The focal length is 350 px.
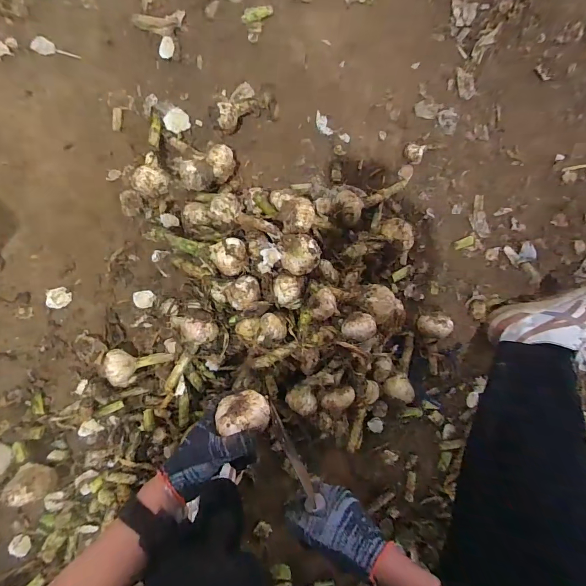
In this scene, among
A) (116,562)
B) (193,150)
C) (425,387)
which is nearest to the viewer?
(116,562)

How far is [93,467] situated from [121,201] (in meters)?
0.44

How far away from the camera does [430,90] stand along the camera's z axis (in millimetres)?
656

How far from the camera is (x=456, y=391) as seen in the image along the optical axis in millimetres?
658

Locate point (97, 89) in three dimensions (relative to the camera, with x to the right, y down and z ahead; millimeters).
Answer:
(-323, -336, 571)

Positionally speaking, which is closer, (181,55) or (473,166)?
(181,55)

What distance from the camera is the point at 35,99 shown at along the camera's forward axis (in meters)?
0.56

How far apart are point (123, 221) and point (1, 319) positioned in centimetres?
24.3

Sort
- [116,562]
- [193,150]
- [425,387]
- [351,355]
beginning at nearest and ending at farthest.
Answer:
[116,562], [351,355], [193,150], [425,387]

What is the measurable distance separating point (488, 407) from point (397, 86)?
0.62 metres

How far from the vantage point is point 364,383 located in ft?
1.92

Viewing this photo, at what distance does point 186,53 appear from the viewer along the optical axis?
0.58 metres

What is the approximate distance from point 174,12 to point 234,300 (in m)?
0.49

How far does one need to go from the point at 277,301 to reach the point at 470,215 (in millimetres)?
426

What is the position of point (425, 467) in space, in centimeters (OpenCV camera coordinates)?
(24.7, 32.5, 64.4)

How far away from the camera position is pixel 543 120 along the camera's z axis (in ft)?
2.17

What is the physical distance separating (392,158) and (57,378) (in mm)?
697

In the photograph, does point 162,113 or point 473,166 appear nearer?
point 162,113

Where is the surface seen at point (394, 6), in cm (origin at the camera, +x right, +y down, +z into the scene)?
(18.5, -52.1, 62.9)

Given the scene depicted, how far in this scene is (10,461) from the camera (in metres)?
0.53

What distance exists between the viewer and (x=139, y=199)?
0.56 meters

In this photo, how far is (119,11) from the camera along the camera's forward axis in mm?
568

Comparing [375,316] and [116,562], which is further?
[375,316]
